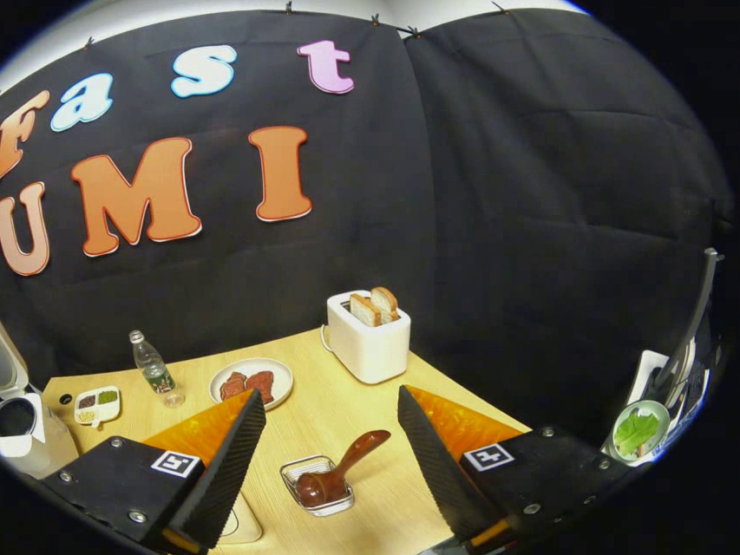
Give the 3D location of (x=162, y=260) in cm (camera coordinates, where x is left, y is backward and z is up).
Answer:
(55.5, -59.5, 5.0)

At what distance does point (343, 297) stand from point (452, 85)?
0.930m

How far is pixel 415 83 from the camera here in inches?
31.97

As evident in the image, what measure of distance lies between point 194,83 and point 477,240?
104.1cm

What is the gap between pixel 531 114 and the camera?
0.596 m

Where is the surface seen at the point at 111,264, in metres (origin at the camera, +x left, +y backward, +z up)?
(0.700, -0.511, 0.037)

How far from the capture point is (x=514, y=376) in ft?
2.725

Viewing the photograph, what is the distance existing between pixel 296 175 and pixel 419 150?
475mm

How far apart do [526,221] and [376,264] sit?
0.522 m

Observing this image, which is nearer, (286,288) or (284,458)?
(284,458)

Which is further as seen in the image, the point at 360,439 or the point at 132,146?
the point at 132,146

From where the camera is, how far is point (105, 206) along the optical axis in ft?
1.484

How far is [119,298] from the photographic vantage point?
547 mm

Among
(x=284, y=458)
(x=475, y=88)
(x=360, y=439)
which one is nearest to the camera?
(x=360, y=439)

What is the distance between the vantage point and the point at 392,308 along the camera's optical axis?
1.826 ft

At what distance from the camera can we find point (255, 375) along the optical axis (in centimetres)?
58.4

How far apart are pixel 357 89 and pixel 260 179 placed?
0.487 m

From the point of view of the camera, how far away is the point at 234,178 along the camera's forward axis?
633 millimetres

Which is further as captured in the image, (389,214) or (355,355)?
(389,214)

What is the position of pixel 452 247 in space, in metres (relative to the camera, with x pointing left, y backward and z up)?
(-0.298, -0.960, 0.118)

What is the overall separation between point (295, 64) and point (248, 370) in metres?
1.025

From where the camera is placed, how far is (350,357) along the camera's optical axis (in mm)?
577

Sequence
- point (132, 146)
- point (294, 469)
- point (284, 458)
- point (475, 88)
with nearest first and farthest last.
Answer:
point (294, 469), point (284, 458), point (132, 146), point (475, 88)
